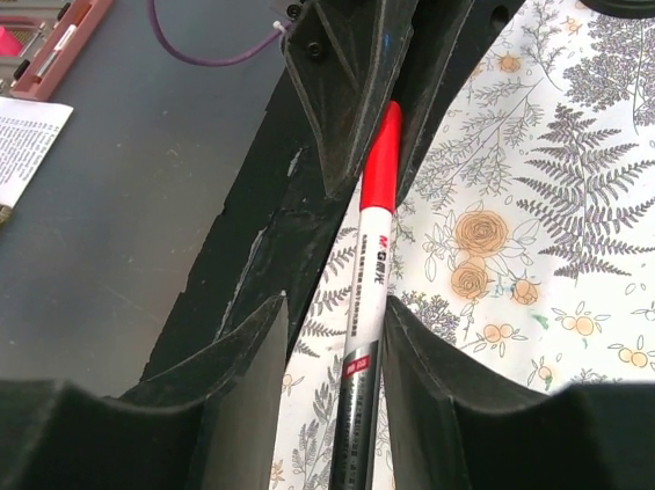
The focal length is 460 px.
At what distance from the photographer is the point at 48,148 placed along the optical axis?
0.554m

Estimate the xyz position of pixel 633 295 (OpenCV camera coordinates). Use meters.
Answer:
(0.208, 0.035, 0.302)

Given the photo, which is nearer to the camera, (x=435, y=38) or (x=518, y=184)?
(x=435, y=38)

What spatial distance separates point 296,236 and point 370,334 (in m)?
0.285

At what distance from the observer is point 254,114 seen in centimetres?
48.1

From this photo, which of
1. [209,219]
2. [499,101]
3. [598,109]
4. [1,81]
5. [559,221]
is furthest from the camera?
[1,81]

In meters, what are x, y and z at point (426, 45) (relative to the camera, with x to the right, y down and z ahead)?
(0.035, -0.070, 0.160)

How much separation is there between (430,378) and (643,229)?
31.9 centimetres

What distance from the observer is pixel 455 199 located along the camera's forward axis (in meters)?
0.371

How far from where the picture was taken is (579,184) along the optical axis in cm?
34.5

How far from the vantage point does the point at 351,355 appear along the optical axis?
119mm

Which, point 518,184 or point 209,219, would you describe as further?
point 209,219

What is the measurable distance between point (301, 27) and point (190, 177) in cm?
31.5

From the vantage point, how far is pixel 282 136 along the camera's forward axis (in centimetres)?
45.5

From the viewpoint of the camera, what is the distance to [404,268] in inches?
14.12

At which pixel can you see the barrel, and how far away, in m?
(355, 368), 0.117 m

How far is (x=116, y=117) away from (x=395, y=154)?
49.8cm

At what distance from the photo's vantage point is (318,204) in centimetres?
41.0
